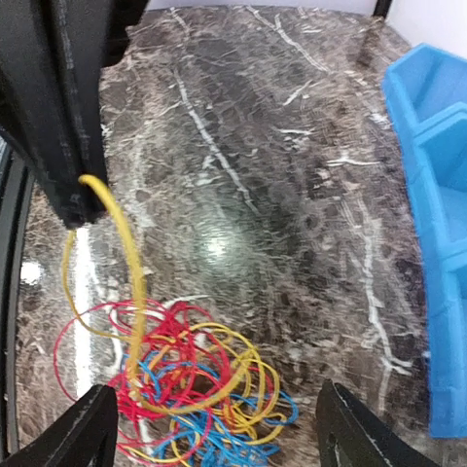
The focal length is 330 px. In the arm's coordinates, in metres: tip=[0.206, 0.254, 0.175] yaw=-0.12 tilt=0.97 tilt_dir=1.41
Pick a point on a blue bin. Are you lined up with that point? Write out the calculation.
Blue bin: at (463, 121)
Going straight down, the gripper lands at: (206, 407)
Offset right in the image ≈ 0.263 m
Offset up in the image ≈ 0.235 m
Image right, in the arm's axes = (cos(yaw), sin(yaw)) = (cos(-0.12), sin(-0.12)) = (0.993, -0.120)
Image up, in the arm's axes = (-sin(yaw), cos(yaw)) = (0.120, 0.993)
Move = offset right × image right + offset up × image up = 0.263 × (0.993, -0.120) + 0.235 × (0.120, 0.993) = (0.289, 0.202) m
Target = tip + move = (0.206, 0.254) + (0.289, 0.202) = (0.495, 0.456) m
Distance to move = √(0.289² + 0.202²) = 0.353 m
Lined up (within 0.02 m)? 0.353 ≥ 0.02, so no
